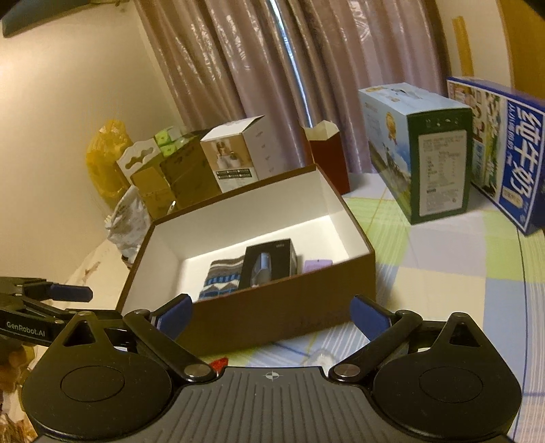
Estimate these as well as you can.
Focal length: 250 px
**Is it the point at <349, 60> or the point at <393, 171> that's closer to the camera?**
point at <393, 171>

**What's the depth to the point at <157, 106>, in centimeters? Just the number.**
166.6

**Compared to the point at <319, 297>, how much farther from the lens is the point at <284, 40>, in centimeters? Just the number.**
80.4

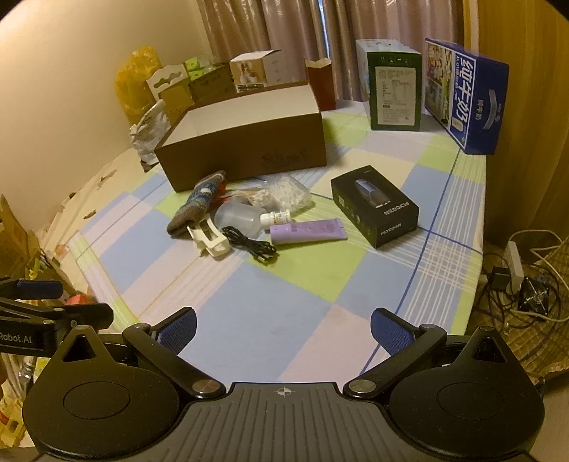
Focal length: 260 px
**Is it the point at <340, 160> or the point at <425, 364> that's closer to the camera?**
point at <425, 364>

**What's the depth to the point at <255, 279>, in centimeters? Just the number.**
37.0

